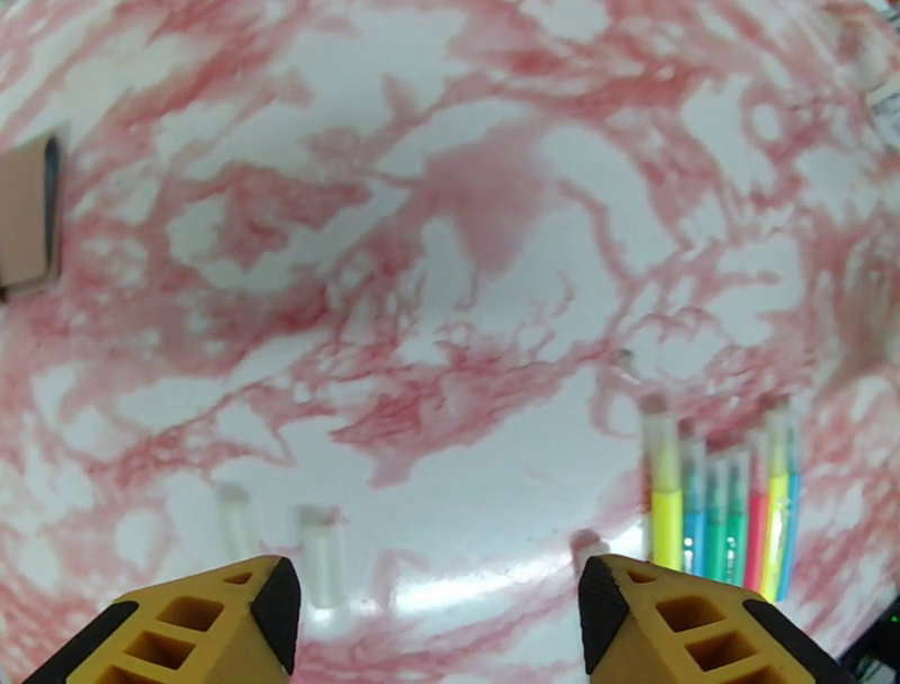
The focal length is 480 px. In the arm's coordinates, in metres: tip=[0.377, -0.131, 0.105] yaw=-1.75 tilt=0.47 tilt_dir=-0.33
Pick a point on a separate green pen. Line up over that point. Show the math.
Separate green pen: pixel (738, 461)
Spot straight below the gripper: (424, 463)
Gap right in the image ≈ 0.156 m
Gap up in the image ≈ -0.008 m
Image right, in the arm's axes = (cos(yaw), sin(yaw)) = (cos(-1.75), sin(-1.75)) = (-0.178, -0.984)
Image up, in the arm's axes = (-sin(yaw), cos(yaw)) = (0.984, -0.178)
Move = gap right · image right + gap up · image up = 0.156 · (-0.178, -0.984) + (-0.008) · (0.984, -0.178) = (-0.036, -0.152) m
New position = tip + move = (0.377, -0.131) + (-0.036, -0.152) = (0.341, -0.283) m
Length of the move = √((-0.036)² + (-0.152)²) = 0.156 m
Already lined up (within 0.02 m)? 0.156 ≥ 0.02, so no
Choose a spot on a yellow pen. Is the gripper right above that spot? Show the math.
Yellow pen: pixel (660, 429)
Spot straight below the gripper: (424, 463)
Gap right in the image ≈ 0.105 m
Gap up in the image ≈ 0.012 m
Image right, in the arm's axes = (cos(yaw), sin(yaw)) = (cos(-1.75), sin(-1.75)) = (-0.178, -0.984)
Image up, in the arm's axes = (-sin(yaw), cos(yaw)) = (0.984, -0.178)
Move = gap right · image right + gap up · image up = 0.105 · (-0.178, -0.984) + 0.012 · (0.984, -0.178) = (-0.007, -0.105) m
New position = tip + move = (0.377, -0.131) + (-0.007, -0.105) = (0.370, -0.236) m
Length of the move = √((-0.007)² + (-0.105)²) = 0.105 m
Lined up (within 0.02 m)? 0.105 ≥ 0.02, so no
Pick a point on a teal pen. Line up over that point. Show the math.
Teal pen: pixel (717, 478)
Spot straight below the gripper: (424, 463)
Gap right in the image ≈ 0.141 m
Gap up in the image ≈ -0.015 m
Image right, in the arm's axes = (cos(yaw), sin(yaw)) = (cos(-1.75), sin(-1.75)) = (-0.178, -0.984)
Image up, in the arm's axes = (-sin(yaw), cos(yaw)) = (0.984, -0.178)
Move = gap right · image right + gap up · image up = 0.141 · (-0.178, -0.984) + (-0.015) · (0.984, -0.178) = (-0.040, -0.136) m
New position = tip + move = (0.377, -0.131) + (-0.040, -0.136) = (0.337, -0.267) m
Length of the move = √((-0.040)² + (-0.136)²) = 0.142 m
Already lined up (within 0.02 m)? 0.142 ≥ 0.02, so no
